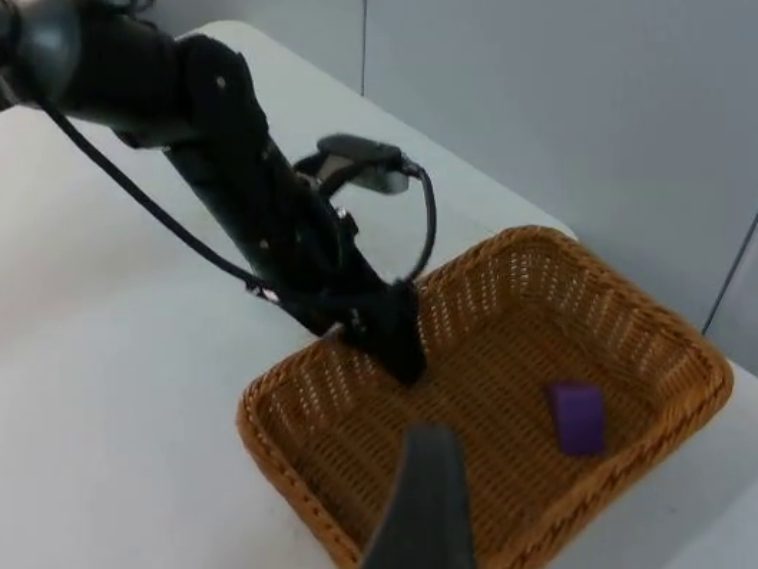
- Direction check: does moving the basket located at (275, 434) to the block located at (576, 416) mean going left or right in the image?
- Right.
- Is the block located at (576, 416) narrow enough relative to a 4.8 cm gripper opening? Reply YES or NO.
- YES.
